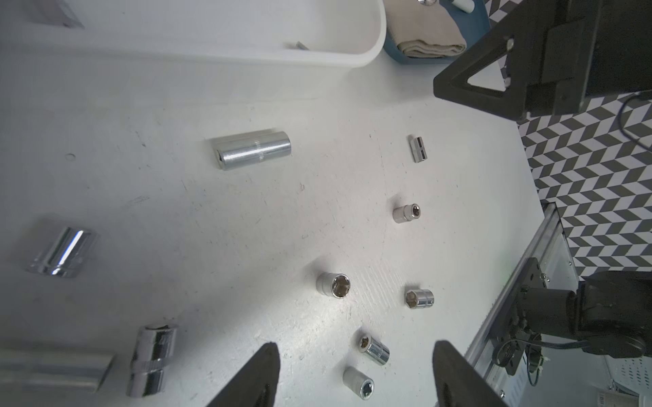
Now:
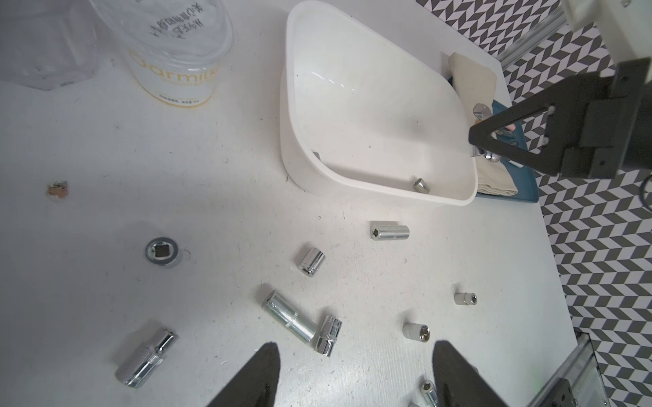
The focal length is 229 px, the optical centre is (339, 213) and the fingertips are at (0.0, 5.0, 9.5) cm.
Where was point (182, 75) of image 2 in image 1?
out of view
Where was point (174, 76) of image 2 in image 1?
out of view
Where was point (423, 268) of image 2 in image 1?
[337, 191]
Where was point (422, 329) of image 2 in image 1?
[340, 282]
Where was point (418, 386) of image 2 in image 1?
[354, 345]
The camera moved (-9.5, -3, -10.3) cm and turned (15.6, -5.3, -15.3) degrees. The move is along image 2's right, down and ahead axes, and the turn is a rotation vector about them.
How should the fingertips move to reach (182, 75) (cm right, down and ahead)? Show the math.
In image 1: out of view, so can't triangulate
Depth by eye ≈ 15.7 cm
Right of the camera ≈ -10.8 cm
Down from the camera ≈ -8.9 cm
From the fingertips = (right, down, depth) - fingertips = (-10.8, -8.9, 15.7) - (0.0, 5.0, 9.5) = (-10.8, -13.9, 6.2) cm
Is that point where the fingertips would close? no
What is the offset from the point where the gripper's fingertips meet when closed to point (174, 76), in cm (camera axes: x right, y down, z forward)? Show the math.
In image 1: out of view, so can't triangulate
Depth by eye ≈ 15.7 cm
Right of the camera ≈ -11.4 cm
Down from the camera ≈ -8.9 cm
From the fingertips = (right, down, depth) - fingertips = (-11.4, -8.9, 15.7) - (0.0, 5.0, 9.5) = (-11.4, -13.9, 6.2) cm
Is that point where the fingertips would close? no
